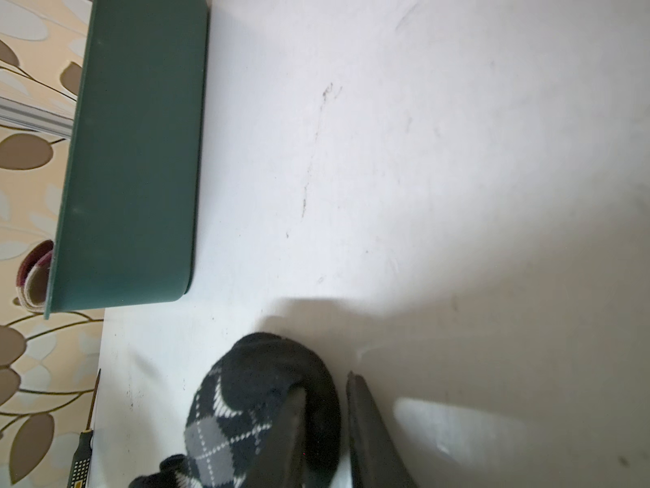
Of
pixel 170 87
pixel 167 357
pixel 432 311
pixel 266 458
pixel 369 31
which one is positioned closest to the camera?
pixel 266 458

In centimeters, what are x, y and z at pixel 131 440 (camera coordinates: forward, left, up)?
(32.6, 22.5, -21.2)

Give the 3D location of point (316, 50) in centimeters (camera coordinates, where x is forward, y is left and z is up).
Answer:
(13.5, 0.4, 9.1)

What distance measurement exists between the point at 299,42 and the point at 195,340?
204 millimetres

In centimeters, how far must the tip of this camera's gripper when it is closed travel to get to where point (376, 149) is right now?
8.4

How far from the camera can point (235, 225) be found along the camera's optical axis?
0.598 feet

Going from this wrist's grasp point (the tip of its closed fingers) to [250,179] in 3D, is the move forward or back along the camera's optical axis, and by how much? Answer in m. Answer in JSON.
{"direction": "forward", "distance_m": 0.075}

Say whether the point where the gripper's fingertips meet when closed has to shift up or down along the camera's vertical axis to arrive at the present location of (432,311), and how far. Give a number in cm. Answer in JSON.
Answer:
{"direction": "up", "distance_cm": 2.9}

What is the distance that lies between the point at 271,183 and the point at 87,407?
30.34 inches

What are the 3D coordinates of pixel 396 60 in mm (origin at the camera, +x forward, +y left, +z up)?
(99, -27, 63)

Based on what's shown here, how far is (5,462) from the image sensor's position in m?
0.53

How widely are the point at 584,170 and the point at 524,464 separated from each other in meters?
0.07

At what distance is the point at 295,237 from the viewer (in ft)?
0.43

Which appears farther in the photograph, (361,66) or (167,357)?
(167,357)

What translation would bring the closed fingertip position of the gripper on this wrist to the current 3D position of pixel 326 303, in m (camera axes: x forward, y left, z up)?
(0.020, -0.001, 0.025)

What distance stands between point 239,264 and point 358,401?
116 mm

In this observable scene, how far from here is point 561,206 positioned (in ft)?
0.21

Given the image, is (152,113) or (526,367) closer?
(526,367)

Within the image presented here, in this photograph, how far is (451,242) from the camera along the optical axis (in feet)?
0.26

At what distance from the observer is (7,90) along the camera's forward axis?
523 millimetres

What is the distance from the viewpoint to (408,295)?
0.09 metres

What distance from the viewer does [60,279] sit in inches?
6.62

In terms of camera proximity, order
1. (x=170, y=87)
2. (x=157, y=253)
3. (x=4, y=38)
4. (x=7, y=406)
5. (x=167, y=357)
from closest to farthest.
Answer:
(x=157, y=253), (x=170, y=87), (x=167, y=357), (x=4, y=38), (x=7, y=406)

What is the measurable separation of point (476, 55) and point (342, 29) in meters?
0.07

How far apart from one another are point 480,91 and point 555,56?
0.055 feet

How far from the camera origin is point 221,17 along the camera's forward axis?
248 mm
